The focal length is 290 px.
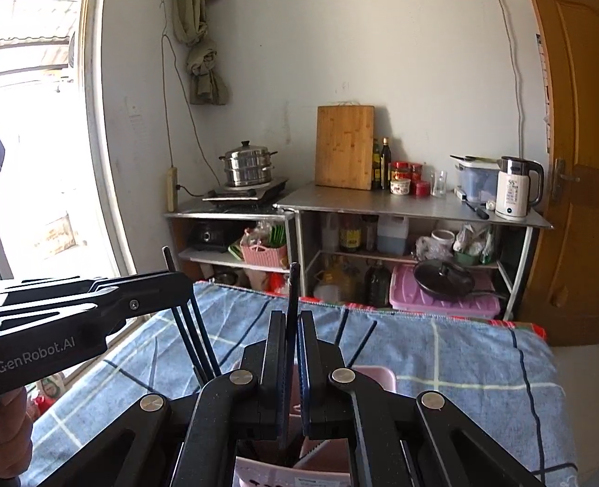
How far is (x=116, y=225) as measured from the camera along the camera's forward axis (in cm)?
118.8

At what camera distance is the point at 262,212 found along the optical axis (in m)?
1.228

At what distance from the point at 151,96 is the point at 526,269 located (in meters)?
1.963

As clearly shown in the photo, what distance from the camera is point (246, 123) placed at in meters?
1.579

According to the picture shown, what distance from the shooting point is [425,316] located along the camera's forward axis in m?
0.478

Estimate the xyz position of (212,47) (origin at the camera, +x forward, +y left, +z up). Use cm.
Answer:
(137.5, 51.1, 118.1)

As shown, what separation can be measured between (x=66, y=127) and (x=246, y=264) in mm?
2514

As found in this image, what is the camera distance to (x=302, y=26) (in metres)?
1.256

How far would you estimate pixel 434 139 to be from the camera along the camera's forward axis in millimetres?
1272

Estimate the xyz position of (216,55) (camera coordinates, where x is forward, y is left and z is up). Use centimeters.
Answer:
(144.6, 50.1, 116.9)

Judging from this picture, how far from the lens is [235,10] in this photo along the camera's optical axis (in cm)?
129.4

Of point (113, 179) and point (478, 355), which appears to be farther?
point (113, 179)

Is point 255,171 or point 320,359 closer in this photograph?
point 320,359

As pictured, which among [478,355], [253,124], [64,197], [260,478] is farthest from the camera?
[64,197]

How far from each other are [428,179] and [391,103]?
43.4cm

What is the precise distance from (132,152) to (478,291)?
1.708 meters

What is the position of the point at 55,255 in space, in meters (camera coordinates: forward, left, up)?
(2.778, 3.221, -0.143)

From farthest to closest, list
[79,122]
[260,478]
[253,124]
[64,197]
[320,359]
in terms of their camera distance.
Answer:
[64,197] → [253,124] → [79,122] → [260,478] → [320,359]

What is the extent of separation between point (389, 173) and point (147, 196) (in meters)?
1.225

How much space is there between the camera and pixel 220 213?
4.196ft

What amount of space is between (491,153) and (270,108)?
4.043 ft

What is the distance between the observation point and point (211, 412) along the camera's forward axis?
0.201 feet

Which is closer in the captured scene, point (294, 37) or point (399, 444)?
point (399, 444)
